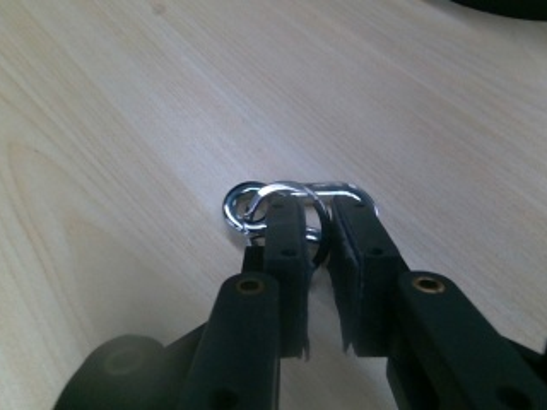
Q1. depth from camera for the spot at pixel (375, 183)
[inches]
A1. Around 5.0 in.

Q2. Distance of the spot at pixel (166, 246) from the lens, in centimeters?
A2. It's about 12.2 cm away.

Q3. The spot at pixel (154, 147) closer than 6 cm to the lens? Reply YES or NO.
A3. NO

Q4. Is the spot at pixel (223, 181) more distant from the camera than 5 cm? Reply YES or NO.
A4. YES

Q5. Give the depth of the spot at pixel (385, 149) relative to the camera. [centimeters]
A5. I'd estimate 13.1 cm.

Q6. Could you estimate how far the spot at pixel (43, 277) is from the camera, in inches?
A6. The spot at pixel (43, 277) sits about 4.7 in away.

